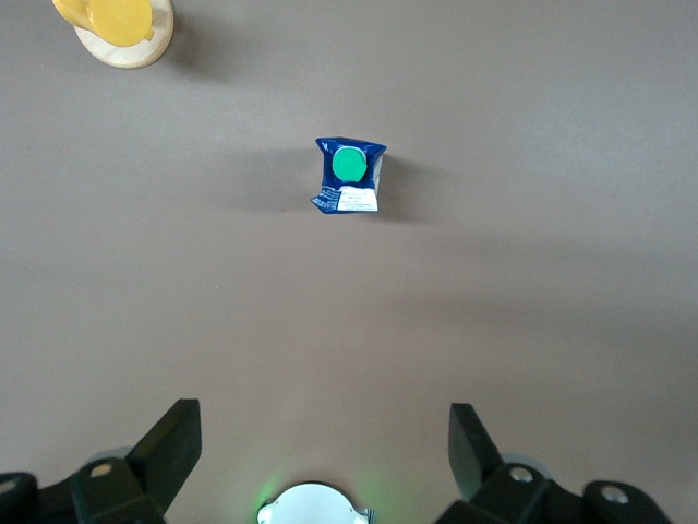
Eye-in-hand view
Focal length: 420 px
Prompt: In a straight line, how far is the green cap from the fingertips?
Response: 281 millimeters.

